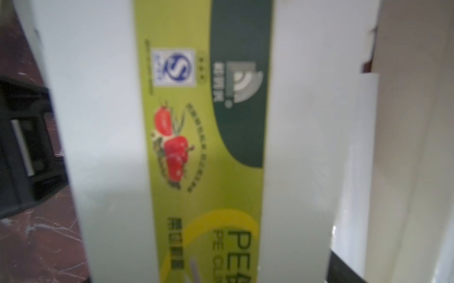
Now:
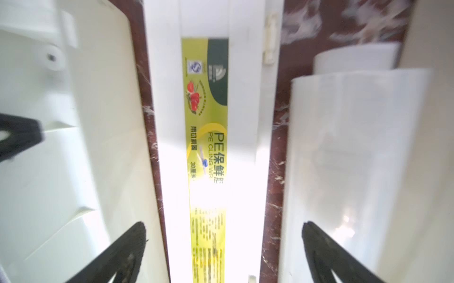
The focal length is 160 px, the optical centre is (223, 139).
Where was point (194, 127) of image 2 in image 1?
moved
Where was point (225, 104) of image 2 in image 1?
moved
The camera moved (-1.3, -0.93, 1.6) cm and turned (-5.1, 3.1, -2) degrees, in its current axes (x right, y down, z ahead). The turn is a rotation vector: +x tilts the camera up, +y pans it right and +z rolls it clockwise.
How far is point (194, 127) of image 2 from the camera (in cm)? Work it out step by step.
Same point in image 1: it moved, so can't triangulate
Estimated depth ≈ 10.8 cm
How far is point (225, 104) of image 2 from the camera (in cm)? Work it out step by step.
Same point in image 1: it moved, so can't triangulate
Estimated depth ≈ 10.3 cm
